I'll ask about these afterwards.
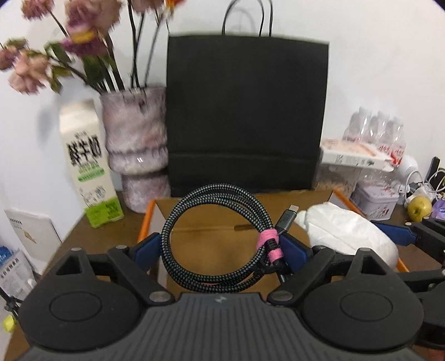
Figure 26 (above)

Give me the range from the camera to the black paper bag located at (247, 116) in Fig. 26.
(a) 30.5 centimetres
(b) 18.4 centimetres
(a) 30.5 centimetres
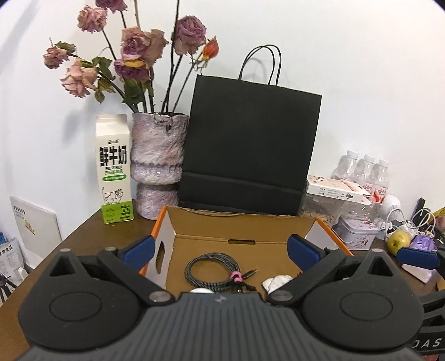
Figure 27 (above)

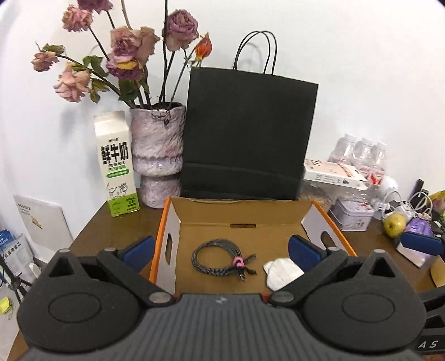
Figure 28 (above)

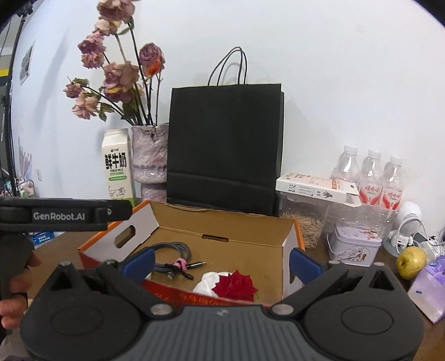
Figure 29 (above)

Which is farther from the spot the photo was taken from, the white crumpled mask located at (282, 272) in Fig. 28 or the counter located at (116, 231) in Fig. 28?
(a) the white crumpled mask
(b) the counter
(b) the counter
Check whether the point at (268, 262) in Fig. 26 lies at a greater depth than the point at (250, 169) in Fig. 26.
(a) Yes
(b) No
(b) No
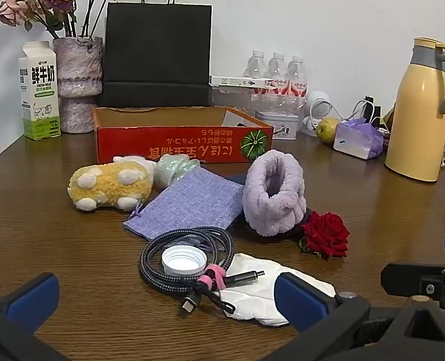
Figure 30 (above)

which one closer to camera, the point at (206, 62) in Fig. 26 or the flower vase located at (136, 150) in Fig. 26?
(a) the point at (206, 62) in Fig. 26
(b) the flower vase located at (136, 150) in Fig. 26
(a) the point at (206, 62) in Fig. 26
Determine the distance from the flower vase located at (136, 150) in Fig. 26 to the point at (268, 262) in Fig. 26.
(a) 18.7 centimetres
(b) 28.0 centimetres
(b) 28.0 centimetres
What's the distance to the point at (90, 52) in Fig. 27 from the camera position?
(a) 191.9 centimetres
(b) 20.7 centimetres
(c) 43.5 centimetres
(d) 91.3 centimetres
(c) 43.5 centimetres
